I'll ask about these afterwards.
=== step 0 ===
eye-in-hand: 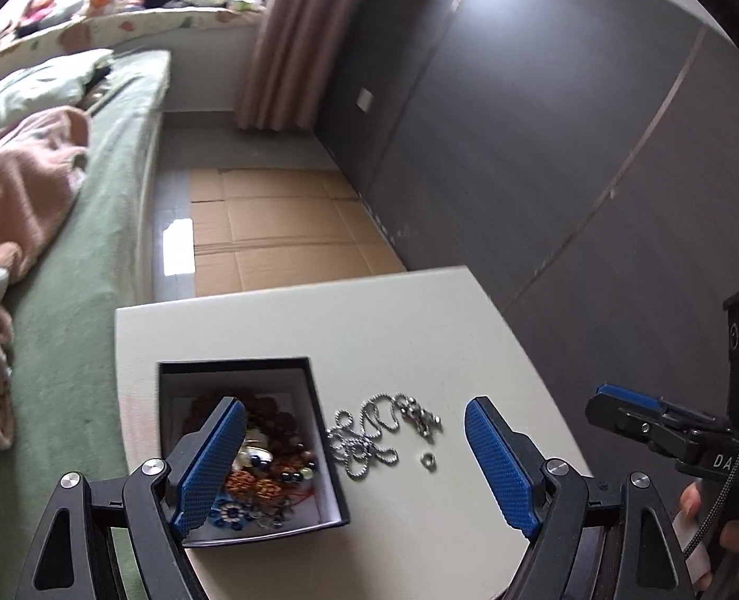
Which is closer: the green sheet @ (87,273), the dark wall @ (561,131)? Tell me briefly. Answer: Should be the green sheet.
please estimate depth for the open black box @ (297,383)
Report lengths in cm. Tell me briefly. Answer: Looks like 20.9 cm.
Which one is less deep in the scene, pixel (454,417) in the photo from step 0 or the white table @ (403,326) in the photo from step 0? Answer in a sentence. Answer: That would be pixel (454,417) in the photo from step 0.
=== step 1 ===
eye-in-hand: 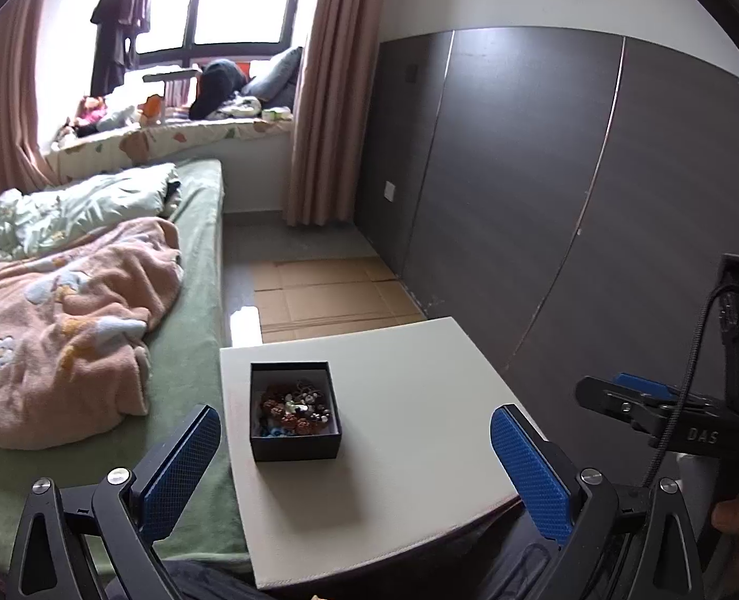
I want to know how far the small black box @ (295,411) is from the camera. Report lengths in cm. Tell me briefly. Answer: Somewhere near 36.0 cm.
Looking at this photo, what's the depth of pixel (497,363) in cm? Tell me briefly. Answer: Roughly 96.3 cm from the viewpoint.
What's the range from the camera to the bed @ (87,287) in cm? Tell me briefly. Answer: Somewhere near 39.2 cm.
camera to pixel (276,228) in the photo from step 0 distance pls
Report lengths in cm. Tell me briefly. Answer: Looks like 100.9 cm.
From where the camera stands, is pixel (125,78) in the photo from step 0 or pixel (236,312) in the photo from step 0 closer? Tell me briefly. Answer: Closer: pixel (236,312) in the photo from step 0
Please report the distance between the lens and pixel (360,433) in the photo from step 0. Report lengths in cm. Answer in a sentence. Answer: It's about 24.7 cm away.
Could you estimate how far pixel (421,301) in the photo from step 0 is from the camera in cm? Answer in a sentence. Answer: That's 36.8 cm.
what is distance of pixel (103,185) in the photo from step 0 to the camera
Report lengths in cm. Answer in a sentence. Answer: The camera is 31.0 cm from pixel (103,185) in the photo from step 0.
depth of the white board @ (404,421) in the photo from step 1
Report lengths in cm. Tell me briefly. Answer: 41.8 cm from the camera.
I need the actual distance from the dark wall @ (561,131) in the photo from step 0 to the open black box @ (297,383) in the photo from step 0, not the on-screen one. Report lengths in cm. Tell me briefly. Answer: About 74.1 cm, straight-line.
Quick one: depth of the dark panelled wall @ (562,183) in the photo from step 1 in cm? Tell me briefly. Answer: Roughly 67.3 cm from the viewpoint.
